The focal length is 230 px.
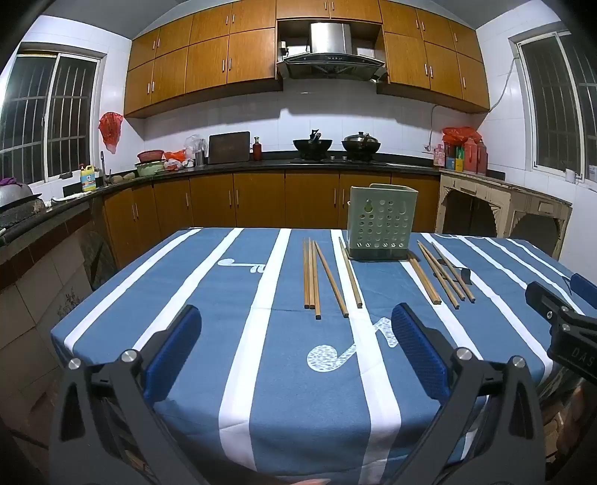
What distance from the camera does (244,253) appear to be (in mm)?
472

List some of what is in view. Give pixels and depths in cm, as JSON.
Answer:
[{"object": "pale green perforated utensil holder", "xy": [381, 223], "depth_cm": 41.6}]

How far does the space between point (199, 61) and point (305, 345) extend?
2223 millimetres

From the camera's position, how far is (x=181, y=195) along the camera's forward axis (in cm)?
163.8

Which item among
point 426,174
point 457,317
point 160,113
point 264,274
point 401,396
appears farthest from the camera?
point 160,113

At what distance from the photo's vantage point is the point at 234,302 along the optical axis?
0.313 metres

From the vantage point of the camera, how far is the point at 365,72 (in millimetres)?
1492

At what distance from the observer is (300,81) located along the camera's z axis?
5.747 feet

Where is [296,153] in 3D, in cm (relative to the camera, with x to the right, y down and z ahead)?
(-1.3, -82.6, 199.6)

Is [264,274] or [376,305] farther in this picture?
[264,274]

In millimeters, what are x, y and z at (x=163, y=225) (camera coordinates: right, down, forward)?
(-1172, -156, 1744)

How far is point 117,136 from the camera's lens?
5.038ft

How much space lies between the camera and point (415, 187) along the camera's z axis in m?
1.501

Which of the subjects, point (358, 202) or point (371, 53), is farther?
point (371, 53)

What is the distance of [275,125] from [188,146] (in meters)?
0.903

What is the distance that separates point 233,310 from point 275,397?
0.148 metres

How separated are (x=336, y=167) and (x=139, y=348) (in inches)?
59.61

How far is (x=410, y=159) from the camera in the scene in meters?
1.924
